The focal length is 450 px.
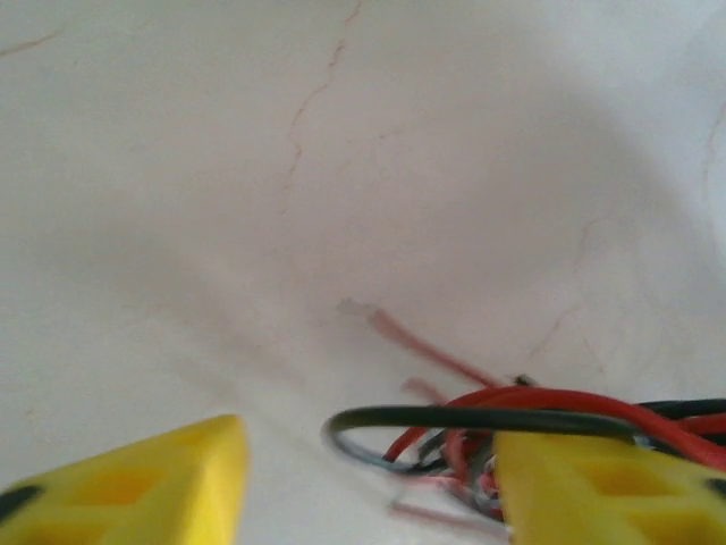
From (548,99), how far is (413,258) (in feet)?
0.456

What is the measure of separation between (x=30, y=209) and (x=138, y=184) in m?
0.038

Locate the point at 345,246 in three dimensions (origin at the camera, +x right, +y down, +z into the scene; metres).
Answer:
(-0.008, -0.011, 0.201)

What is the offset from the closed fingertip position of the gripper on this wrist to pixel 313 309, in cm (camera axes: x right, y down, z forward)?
(-2.3, -1.9, 9.6)

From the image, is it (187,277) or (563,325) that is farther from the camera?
(563,325)

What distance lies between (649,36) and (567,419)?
1.112ft

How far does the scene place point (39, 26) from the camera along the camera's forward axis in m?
0.180

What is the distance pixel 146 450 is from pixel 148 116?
15.6cm

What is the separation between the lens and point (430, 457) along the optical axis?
0.190 metres

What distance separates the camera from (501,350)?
0.214m

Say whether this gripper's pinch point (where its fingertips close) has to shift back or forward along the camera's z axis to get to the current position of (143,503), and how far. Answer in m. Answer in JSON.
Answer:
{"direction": "back", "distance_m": 0.033}

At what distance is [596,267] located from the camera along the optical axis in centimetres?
24.5

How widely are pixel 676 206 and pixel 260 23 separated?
10.50 inches

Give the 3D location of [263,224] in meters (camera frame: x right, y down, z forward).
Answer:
(-0.043, -0.020, 0.191)

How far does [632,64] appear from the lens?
0.295 meters

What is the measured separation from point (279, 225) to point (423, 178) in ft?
0.252

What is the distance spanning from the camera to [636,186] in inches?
10.63

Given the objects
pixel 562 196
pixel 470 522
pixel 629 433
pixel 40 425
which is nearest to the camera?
pixel 629 433

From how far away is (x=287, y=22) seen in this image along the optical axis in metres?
0.217

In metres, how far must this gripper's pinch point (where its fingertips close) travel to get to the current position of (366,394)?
0.097

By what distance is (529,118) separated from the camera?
0.833 feet

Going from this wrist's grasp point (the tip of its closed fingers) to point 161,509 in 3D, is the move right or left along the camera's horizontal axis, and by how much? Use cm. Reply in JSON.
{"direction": "left", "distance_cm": 2.9}

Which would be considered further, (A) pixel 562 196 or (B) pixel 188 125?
(A) pixel 562 196

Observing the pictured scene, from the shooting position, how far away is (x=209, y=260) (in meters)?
0.181

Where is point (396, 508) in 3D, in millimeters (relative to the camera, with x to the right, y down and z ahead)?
(13, 97, 182)

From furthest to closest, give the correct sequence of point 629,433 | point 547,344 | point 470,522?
point 547,344, point 470,522, point 629,433

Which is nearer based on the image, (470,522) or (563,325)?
(470,522)
